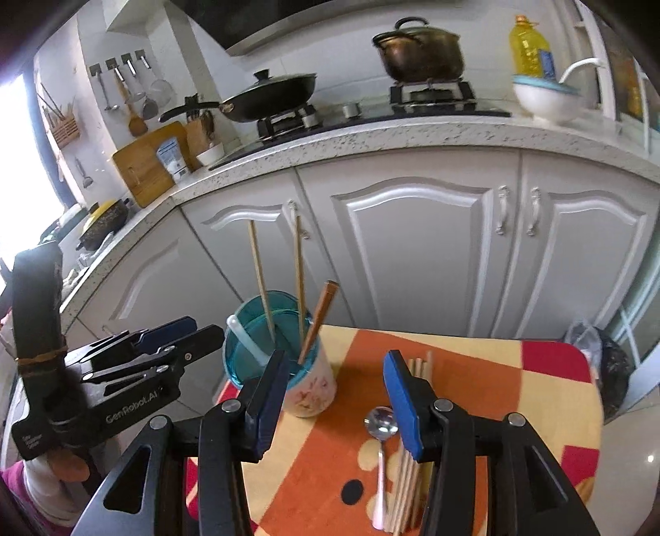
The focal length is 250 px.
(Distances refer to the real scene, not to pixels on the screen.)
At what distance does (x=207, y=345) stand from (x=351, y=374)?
0.240m

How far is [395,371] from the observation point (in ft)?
0.337

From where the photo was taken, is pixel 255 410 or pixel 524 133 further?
pixel 524 133

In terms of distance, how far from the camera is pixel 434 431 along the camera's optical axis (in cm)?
6.8

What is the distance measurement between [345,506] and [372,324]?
61.3cm

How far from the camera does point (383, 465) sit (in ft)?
0.804

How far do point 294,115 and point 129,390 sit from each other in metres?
0.910

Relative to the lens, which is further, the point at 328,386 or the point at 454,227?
the point at 454,227

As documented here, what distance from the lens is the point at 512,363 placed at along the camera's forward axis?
0.903 feet

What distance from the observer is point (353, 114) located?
17.39 inches

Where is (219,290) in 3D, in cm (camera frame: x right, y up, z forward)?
(-41.1, 0.7, 85.9)

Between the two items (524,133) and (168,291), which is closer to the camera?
(524,133)

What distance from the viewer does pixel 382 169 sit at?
0.422 meters

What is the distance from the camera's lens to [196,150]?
0.829 metres

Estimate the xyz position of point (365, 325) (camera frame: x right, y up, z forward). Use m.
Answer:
(0.108, -0.109, 0.821)

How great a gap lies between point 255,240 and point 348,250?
359 millimetres

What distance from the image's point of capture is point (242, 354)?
29.6cm
